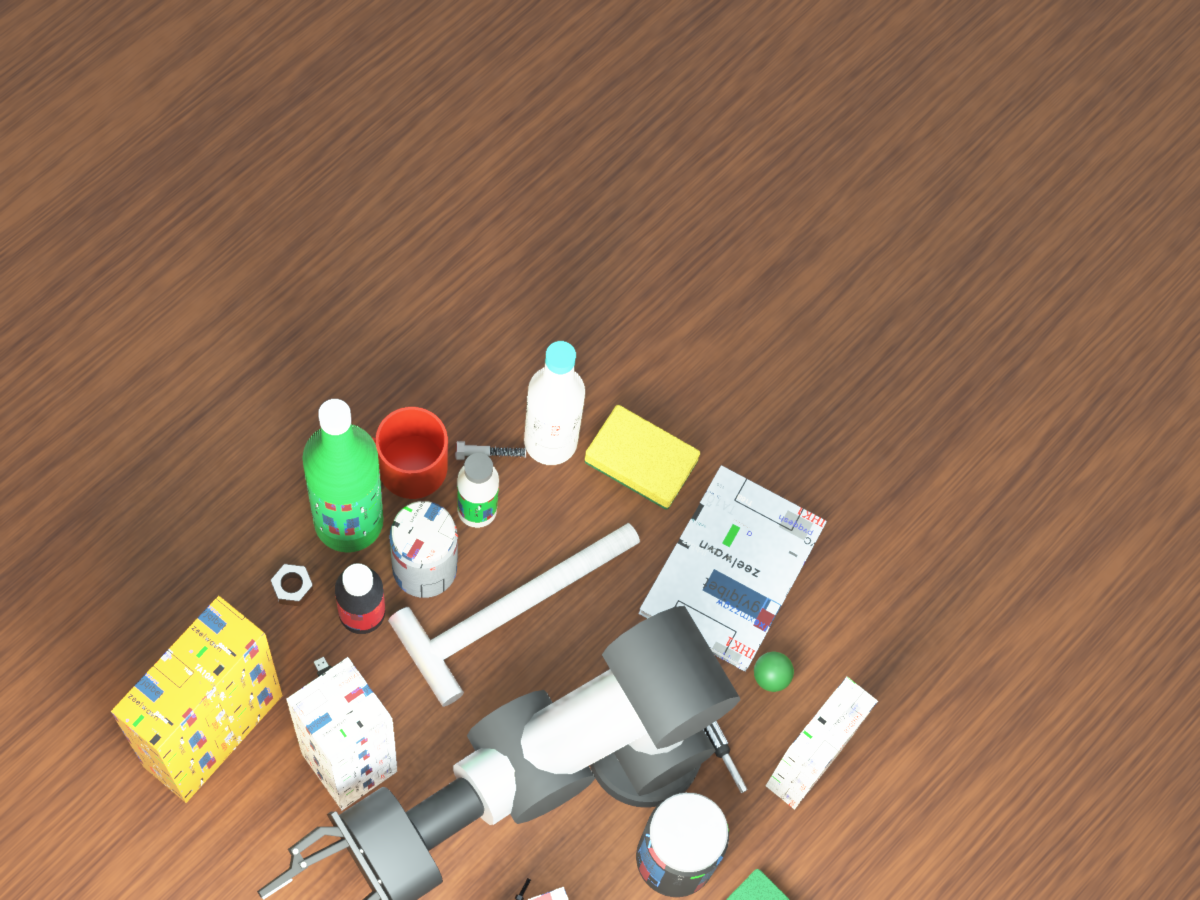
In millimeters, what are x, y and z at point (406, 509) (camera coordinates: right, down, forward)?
(-200, 62, 2180)

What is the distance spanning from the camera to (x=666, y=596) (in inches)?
89.65

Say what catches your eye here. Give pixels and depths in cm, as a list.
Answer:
- bottle (360, 599): 217.0 cm
- book (735, 564): 229.6 cm

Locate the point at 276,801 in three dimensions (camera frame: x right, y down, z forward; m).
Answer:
(-0.336, 0.365, 2.184)

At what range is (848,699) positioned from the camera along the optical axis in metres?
2.088

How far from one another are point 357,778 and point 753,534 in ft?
1.690

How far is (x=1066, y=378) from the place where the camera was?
2.425 meters

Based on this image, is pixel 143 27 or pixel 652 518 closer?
pixel 652 518

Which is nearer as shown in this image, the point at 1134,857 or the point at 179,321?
the point at 1134,857

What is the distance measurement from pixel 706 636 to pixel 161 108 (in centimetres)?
89.8

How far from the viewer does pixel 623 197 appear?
2474 millimetres

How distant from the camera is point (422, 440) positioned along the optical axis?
7.675 ft

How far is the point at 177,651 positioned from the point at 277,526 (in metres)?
0.318

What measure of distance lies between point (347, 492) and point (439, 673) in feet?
0.764

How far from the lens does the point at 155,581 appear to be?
2263 millimetres

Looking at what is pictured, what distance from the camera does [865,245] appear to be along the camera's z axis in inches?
97.30

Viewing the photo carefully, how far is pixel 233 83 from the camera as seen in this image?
2.496 meters
